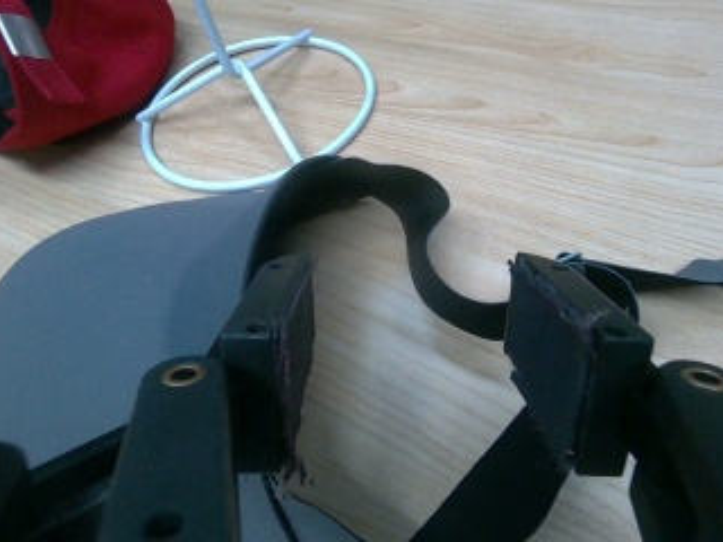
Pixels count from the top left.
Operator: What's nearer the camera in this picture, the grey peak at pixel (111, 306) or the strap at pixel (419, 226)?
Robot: That would be the grey peak.
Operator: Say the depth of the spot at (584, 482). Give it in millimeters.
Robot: It's about 151 millimeters away.
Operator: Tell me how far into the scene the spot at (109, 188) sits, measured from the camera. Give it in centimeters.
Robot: I'd estimate 26.4 centimeters.
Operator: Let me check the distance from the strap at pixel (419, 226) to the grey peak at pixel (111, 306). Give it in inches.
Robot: Around 4.6 inches, point to point.
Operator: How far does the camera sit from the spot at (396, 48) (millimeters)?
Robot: Somewhere near 302 millimeters.
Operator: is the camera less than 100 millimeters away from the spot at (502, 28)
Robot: No
